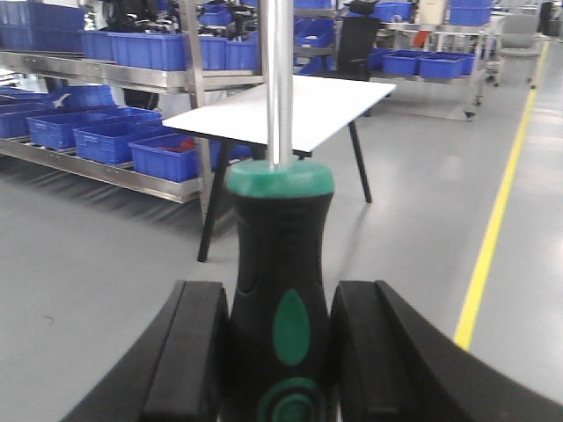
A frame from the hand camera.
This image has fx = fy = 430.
Input: How far is pixel [268, 382] from me, looking through this camera? (Unit: m) Leave out the unit.
Output: 0.10
Input: Between pixel [79, 147] and pixel [94, 235], how far is it? (Unit: m) Leave out the unit.
Output: 0.49
Input: Does pixel [31, 58] lie farther from the camera than pixel [432, 175]? Reply YES or NO.
Output: NO
Input: Tell me the distance between the camera and pixel [94, 235]. (Unit: m) Leave out the unit.
Output: 2.31
Input: Check whether the distance from the camera to pixel [79, 147] exceeds 1 m. Reply YES or NO.
Output: YES
